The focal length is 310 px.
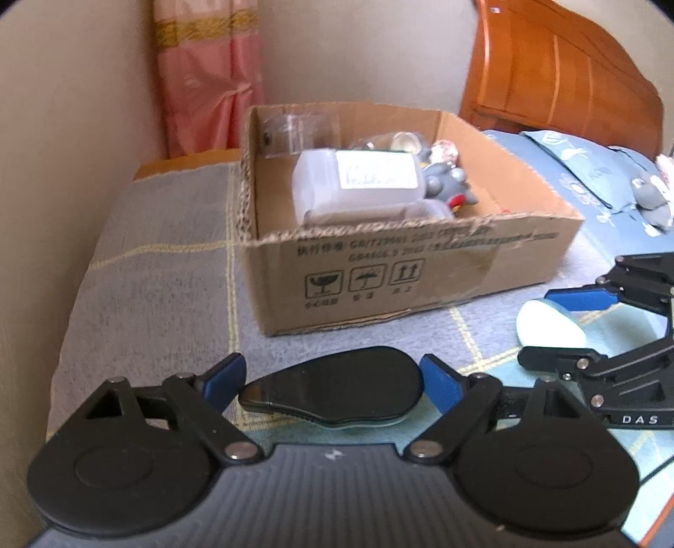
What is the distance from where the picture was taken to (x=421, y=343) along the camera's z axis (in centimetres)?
19.4

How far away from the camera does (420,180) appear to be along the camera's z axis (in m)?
0.200

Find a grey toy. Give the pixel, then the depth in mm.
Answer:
[447, 184], 236 mm

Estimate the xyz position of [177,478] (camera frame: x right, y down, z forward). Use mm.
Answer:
(-30, 38, 46)

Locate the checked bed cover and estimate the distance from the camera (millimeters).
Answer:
(160, 274), 214 millimeters

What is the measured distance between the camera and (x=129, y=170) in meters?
0.419

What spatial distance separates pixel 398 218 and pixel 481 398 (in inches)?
5.53

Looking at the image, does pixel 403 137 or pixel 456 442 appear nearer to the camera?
pixel 456 442

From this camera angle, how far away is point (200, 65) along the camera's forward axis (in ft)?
1.532

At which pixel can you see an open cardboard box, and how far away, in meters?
[379, 270], 0.165 meters

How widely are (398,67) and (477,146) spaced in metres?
0.777

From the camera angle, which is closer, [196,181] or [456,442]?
[456,442]

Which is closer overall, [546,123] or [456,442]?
[456,442]

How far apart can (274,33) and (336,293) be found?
2.993 ft

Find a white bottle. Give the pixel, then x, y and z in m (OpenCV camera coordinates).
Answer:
[358, 186], at (0.016, -0.060, 0.187)

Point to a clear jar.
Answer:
(303, 129)

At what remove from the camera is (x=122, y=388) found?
0.255 feet

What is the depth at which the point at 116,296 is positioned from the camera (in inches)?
7.69

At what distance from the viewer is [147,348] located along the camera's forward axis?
173 mm

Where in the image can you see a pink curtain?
[211,84]

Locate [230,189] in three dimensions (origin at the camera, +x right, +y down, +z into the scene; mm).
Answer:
(-103, -94, 294)

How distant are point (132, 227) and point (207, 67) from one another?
1.449ft

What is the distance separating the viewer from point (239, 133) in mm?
611
